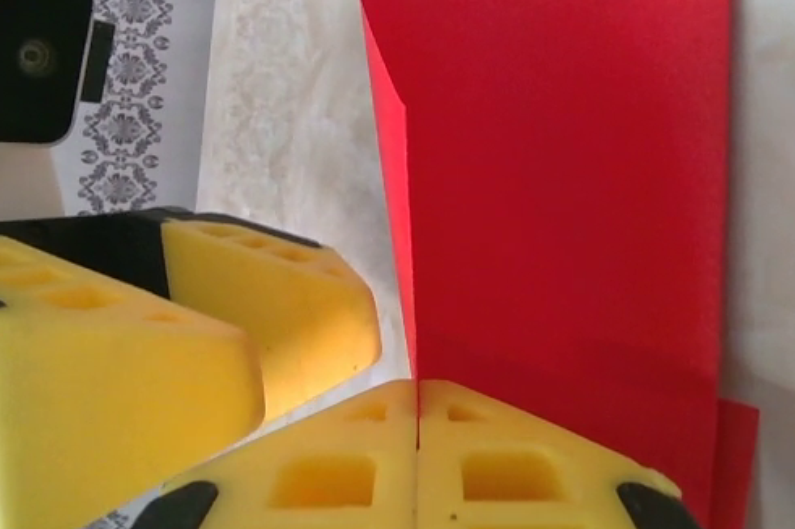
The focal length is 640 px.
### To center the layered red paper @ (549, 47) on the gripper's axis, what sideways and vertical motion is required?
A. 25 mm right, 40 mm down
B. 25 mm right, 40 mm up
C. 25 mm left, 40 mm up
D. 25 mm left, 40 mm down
B

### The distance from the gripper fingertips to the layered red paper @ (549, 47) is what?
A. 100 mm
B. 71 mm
B

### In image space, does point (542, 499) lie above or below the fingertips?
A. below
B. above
A

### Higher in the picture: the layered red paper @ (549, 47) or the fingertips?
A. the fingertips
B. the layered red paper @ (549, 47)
B

